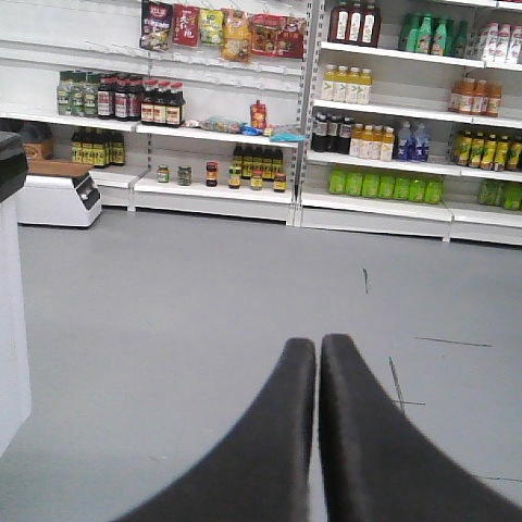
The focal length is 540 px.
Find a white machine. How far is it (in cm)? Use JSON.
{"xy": [61, 200], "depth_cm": 261.6}
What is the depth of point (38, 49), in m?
3.067
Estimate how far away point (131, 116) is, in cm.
302.5
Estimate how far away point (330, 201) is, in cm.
310.2
